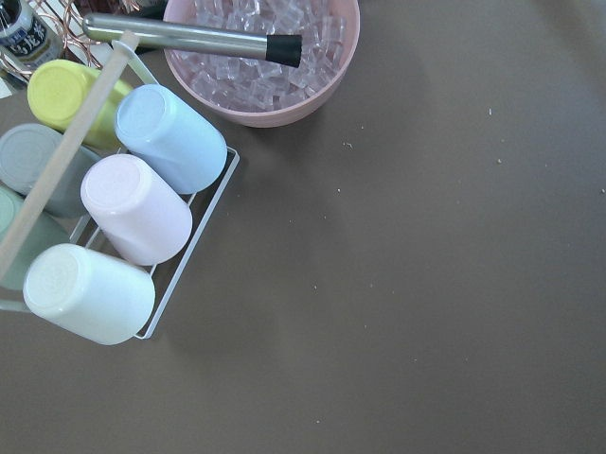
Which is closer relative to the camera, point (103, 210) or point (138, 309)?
point (103, 210)

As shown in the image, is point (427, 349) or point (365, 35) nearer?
point (427, 349)

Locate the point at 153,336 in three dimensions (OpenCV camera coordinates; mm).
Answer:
(-161, 115, 473)

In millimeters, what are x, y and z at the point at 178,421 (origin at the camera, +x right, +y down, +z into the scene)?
(-128, 197, 452)

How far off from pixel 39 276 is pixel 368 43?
1.415 ft

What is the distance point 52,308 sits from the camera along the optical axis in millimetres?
319

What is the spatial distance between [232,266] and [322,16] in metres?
0.29

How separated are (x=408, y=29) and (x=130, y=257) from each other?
41.4 centimetres

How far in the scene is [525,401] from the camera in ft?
1.43

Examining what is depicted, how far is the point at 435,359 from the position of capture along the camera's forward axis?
449mm

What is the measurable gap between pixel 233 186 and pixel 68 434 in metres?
0.31

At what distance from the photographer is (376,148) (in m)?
0.50

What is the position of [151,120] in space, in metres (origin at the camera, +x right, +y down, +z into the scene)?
(-0.120, -0.087, 0.350)

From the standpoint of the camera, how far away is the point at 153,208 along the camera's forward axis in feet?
1.16

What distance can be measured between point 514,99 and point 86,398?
57.6cm

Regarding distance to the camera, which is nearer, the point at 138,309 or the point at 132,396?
the point at 138,309

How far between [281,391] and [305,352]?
4.6 centimetres

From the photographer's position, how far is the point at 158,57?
0.55 m

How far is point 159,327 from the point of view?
47.5 centimetres

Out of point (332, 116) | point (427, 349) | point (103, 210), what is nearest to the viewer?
point (103, 210)

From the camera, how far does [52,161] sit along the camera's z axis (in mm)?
329

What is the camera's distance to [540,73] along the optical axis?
510mm

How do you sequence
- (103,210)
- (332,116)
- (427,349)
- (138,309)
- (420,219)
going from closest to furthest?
(103,210), (138,309), (427,349), (420,219), (332,116)
